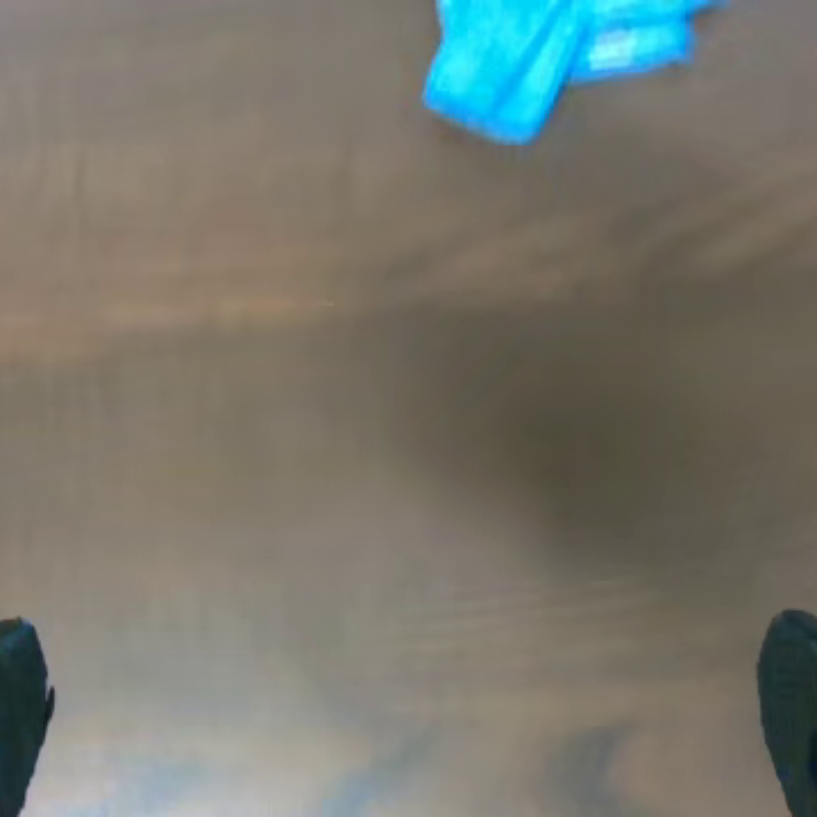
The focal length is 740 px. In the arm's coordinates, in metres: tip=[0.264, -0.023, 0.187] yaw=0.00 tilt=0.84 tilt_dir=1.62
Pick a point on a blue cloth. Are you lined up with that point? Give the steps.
Blue cloth: at (523, 46)
Going straight down, the gripper lands at: (417, 709)
Error right in the image: about 0.053 m
Error up in the image: about 0.297 m
Image right, in the arm's axes = (cos(yaw), sin(yaw)) = (cos(0.00), sin(0.00)) = (1.000, 0.000)
Image up, in the arm's axes = (-sin(yaw), cos(yaw)) = (0.000, 1.000)
Move = error right * image right + error up * image up = 0.053 * (1.000, 0.000) + 0.297 * (0.000, 1.000) = (0.053, 0.297) m
Goal = tip + move = (0.264, -0.023) + (0.053, 0.297) = (0.317, 0.274) m
Distance to move = sqrt(0.053^2 + 0.297^2) = 0.302 m
Lined up (within 0.02 m)? 0.302 >= 0.02, so no
